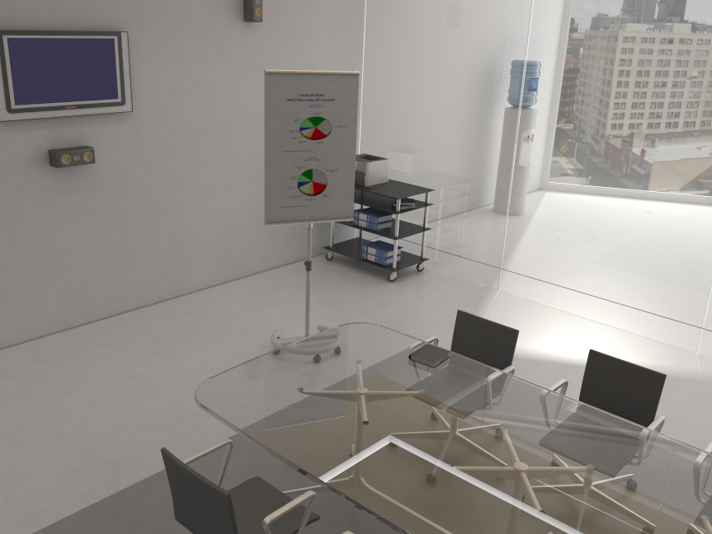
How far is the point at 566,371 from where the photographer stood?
5.49 m

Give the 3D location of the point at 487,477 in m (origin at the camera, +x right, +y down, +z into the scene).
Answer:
(0.54, 0.86, 2.98)

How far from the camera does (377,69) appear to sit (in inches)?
293

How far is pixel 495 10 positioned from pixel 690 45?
1.73m

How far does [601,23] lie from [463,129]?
157 centimetres

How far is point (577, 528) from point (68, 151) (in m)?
4.33

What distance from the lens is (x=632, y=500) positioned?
287 cm

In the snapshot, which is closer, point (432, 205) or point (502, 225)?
point (502, 225)

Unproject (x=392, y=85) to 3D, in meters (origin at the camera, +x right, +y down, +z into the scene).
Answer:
(0.36, -1.82, 7.35)

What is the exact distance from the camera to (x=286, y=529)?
3.07m

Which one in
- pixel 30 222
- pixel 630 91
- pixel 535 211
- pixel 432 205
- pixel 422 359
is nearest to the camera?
pixel 422 359

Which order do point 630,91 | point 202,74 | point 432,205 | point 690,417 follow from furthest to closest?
point 432,205 → point 202,74 → point 630,91 → point 690,417

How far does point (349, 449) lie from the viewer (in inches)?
123

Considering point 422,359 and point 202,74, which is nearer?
point 422,359

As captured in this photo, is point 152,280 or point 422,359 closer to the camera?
point 422,359

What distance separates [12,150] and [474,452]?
12.8 feet

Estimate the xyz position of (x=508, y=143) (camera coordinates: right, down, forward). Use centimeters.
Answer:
(138, -112, 661)

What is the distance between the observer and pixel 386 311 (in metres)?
6.43

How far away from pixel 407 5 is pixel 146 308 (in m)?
3.73

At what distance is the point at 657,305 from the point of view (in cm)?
600

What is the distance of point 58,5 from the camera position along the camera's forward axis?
514 centimetres

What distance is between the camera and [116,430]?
4494 millimetres

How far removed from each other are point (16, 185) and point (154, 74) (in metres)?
1.38
